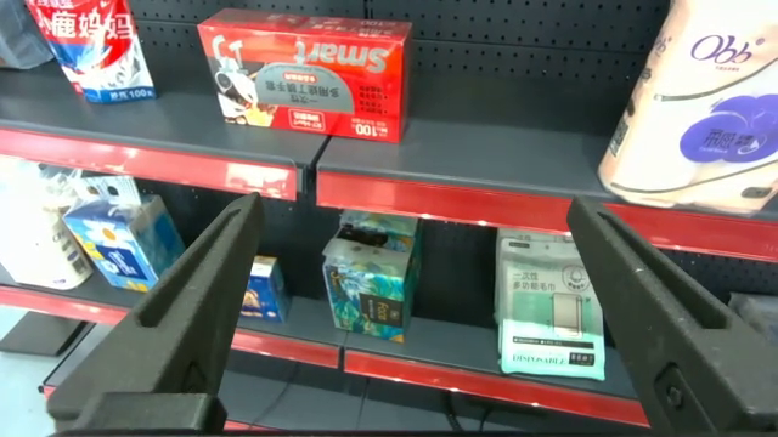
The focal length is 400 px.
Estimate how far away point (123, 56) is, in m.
0.520
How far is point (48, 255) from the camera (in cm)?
72.3
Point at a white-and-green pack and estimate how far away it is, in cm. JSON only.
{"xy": [550, 311], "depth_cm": 68.6}
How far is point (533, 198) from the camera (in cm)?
42.1
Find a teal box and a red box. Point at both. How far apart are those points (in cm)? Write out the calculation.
Teal box: at (128, 237), depth ≈ 65.6 cm
Red box: at (309, 71), depth ≈ 44.6 cm
Gap in the image plane ≈ 39.0 cm
Depth gap = 65.6 - 44.6 = 21.0 cm
Total distance = √(gap in the image plane² + depth gap²) = √(39.0² + 21.0²) = 44.3 cm
